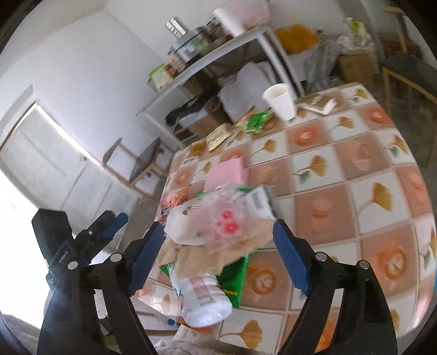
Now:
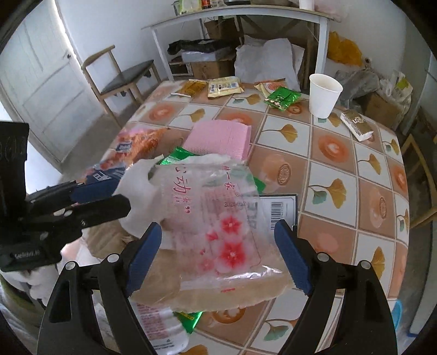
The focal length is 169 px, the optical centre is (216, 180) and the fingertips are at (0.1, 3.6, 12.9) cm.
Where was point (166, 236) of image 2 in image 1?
[198, 239]
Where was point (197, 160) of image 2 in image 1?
[208, 193]
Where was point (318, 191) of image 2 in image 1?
[302, 173]
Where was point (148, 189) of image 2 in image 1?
[184, 219]
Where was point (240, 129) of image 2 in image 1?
[234, 162]
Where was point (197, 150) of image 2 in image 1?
[212, 190]
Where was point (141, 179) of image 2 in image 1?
[177, 215]
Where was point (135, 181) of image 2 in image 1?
[174, 218]
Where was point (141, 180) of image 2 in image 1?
[177, 215]
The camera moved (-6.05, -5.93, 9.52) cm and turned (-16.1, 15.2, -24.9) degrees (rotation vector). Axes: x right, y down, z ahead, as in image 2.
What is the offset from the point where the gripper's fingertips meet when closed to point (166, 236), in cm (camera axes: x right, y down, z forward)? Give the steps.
In image 1: (198, 239)
Lens distortion: small
With the camera's turn undone = (198, 239) rotated by (16.1, -15.2, 24.9) degrees = (139, 170)
Shift in y = 170 - 236 = -66 px
Pixels from centre = 170 - 180 = -10 px
Depth = (focal length · move down - pixels from centre · move ahead) / shift = (169 · (-5.93) - (-10) · 9.52) / (-66) = (-1002.17 - (-95.2)) / (-66) = -906.97 / (-66) = 13.7 cm
Right of the camera ≈ -4.4 cm
Down from the camera ≈ 4.9 cm
Offset = (right, down, depth) - fingertips = (-4.4, 4.9, 13.7) - (0.1, 3.6, 12.9) = (-4.5, 1.3, 0.8) cm
Between the fingers? maybe
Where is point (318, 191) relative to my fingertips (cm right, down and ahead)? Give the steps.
In image 1: (302, 173)
Lens distortion: too large to triangulate
Estimated depth ≈ 21.9 cm
Right of the camera ≈ 15.3 cm
Down from the camera ≈ 1.5 cm
Offset = (right, down, depth) - fingertips = (15.3, 1.5, 21.9) - (0.1, 3.6, 12.9) = (15.2, -2.1, 9.0) cm
Between the fingers? no
